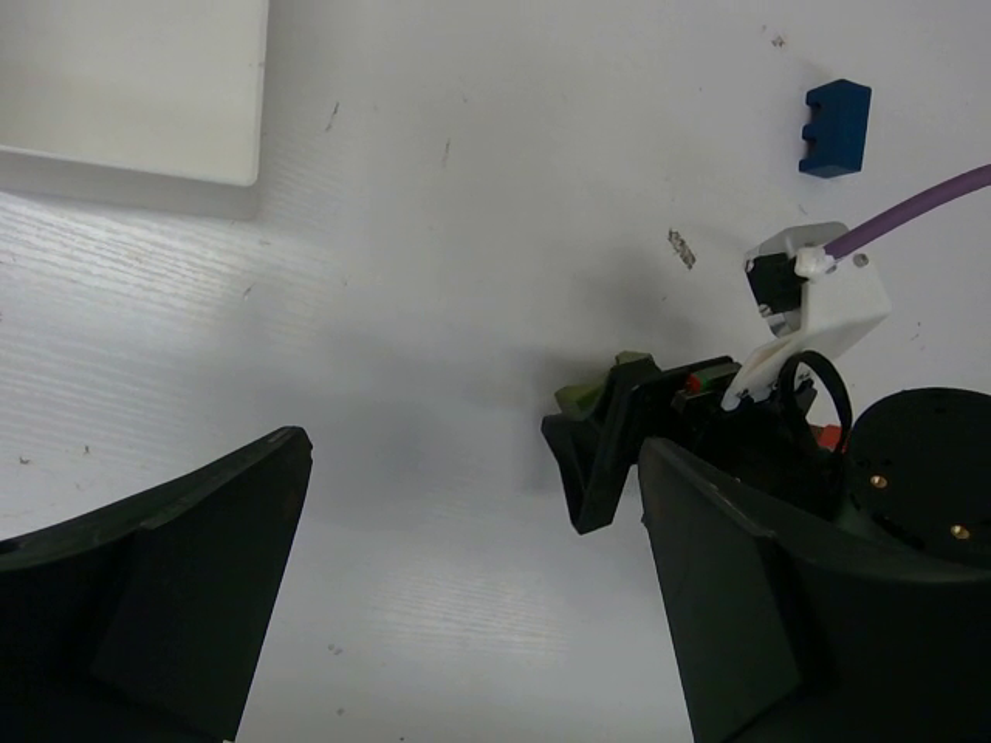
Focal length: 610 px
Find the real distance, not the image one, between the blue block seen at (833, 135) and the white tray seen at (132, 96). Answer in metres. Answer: 0.434
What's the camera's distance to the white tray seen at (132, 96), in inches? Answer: 11.3
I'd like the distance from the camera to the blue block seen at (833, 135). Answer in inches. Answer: 16.7
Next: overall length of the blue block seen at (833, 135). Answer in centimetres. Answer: 6.4
